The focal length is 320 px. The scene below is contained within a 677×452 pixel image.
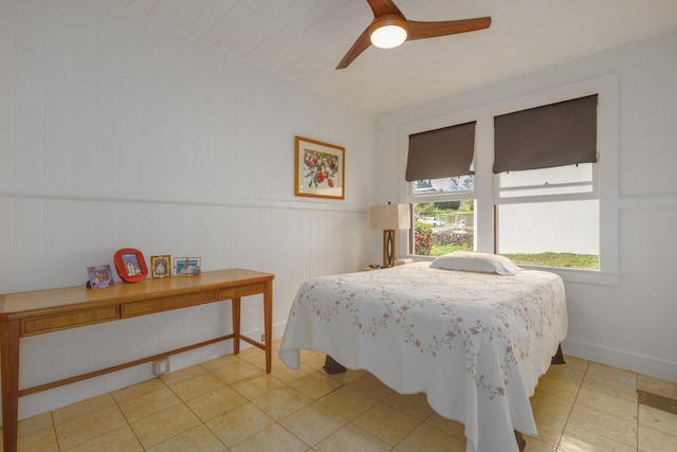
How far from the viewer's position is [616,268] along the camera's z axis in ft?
8.58

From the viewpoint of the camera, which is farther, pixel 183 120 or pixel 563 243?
pixel 563 243

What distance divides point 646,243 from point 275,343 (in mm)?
3264

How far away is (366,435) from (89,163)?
2.40m

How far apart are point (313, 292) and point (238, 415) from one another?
2.82ft

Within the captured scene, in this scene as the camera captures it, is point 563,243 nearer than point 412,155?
Yes

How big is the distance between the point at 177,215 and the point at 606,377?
11.6 feet

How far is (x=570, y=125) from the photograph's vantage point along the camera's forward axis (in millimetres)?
2818

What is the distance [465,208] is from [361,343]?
230cm

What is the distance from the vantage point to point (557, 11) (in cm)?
217

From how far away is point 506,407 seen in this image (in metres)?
1.31

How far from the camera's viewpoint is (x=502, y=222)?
3309 mm

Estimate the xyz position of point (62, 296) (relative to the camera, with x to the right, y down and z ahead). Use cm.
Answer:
(-151, 39, 173)

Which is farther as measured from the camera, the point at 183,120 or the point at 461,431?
the point at 183,120

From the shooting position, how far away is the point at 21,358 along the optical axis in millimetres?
1837

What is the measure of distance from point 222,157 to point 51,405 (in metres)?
2.02

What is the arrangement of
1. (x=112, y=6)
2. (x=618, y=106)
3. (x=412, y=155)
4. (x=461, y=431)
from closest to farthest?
1. (x=461, y=431)
2. (x=112, y=6)
3. (x=618, y=106)
4. (x=412, y=155)

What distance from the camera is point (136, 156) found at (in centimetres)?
228

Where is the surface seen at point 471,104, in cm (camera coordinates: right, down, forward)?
(144, -132, 342)

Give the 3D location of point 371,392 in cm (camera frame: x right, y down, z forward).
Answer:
(23, 115, 219)

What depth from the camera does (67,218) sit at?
2008 millimetres

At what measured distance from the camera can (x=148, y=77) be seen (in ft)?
7.64

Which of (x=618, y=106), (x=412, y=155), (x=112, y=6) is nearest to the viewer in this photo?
(x=112, y=6)
